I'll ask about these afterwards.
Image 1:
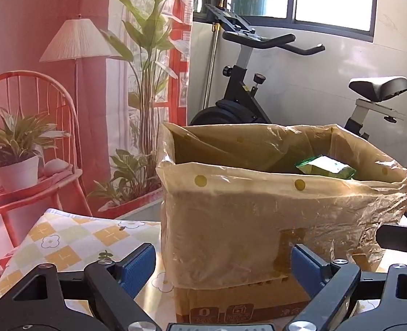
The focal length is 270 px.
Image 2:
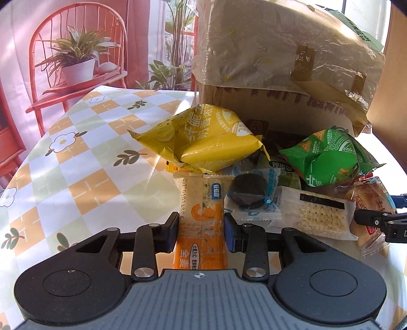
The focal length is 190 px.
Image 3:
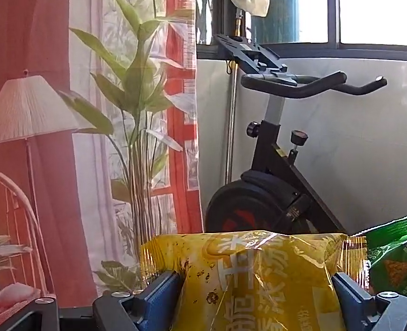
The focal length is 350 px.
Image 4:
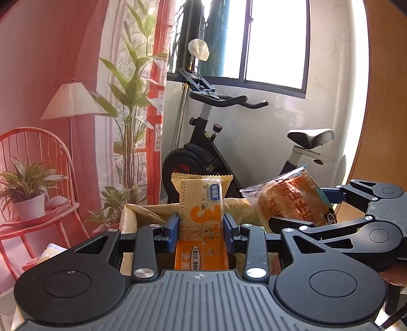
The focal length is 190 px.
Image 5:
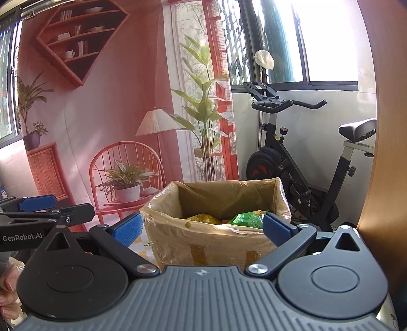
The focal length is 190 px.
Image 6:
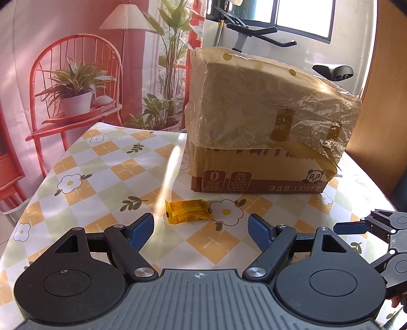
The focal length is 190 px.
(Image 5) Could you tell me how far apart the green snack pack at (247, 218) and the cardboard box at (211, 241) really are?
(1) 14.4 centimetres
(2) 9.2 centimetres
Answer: (2)
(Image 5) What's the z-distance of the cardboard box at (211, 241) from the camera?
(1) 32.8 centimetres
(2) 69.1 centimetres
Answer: (1)
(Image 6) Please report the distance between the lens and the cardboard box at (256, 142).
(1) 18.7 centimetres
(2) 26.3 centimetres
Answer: (2)
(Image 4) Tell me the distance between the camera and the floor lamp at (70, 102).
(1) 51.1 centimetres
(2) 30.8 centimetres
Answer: (1)
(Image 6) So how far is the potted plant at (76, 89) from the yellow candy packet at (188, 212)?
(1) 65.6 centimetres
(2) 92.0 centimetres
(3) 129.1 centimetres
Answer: (1)
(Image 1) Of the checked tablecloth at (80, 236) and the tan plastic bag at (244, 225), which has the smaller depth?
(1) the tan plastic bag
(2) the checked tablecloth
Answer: (1)
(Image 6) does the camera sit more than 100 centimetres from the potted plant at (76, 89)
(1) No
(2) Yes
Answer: (1)
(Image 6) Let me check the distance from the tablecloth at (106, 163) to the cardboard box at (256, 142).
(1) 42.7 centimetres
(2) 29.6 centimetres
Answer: (2)
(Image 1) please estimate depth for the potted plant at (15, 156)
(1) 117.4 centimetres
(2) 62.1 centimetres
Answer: (2)
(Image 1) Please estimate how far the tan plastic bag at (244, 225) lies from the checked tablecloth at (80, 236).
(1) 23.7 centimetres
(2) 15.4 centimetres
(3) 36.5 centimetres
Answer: (3)
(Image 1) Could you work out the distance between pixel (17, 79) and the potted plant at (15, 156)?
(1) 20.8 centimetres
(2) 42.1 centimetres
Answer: (1)
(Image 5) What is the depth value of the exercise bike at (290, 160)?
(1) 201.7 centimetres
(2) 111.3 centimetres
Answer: (2)
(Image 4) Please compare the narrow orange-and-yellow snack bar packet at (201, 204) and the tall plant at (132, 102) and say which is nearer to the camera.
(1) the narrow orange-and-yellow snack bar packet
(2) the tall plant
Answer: (1)
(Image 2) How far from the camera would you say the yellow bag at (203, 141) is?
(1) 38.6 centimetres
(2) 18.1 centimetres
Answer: (2)
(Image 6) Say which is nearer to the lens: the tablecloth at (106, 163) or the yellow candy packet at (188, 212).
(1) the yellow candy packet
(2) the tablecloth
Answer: (1)
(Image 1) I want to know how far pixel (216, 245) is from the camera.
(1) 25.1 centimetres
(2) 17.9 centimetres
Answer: (1)
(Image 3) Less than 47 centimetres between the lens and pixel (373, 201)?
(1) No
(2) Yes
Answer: (1)
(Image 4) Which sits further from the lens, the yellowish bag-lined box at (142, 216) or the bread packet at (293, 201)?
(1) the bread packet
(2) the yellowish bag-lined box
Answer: (2)
